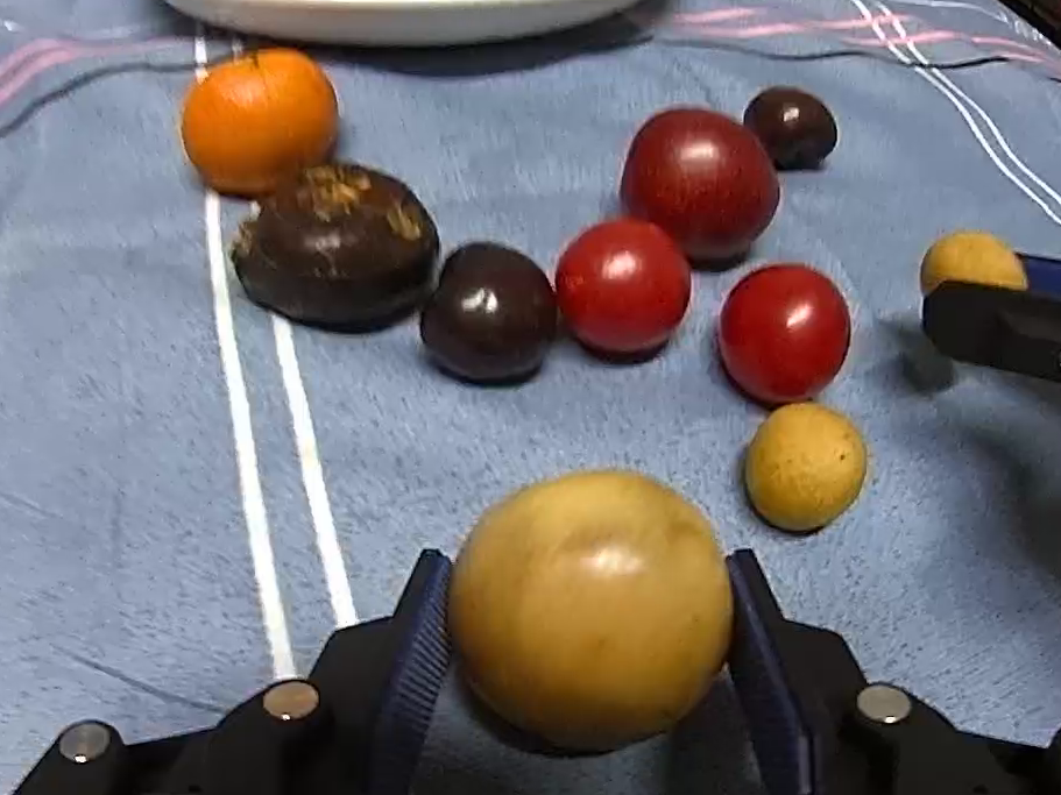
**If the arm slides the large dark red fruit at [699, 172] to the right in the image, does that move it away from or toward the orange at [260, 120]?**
Away from

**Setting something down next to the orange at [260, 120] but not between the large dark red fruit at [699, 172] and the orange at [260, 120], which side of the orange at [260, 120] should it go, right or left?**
Left

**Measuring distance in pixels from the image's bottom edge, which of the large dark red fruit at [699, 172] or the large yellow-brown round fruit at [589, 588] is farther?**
The large dark red fruit

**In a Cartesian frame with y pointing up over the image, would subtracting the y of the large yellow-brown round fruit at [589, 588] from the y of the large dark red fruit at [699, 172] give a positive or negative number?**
Positive

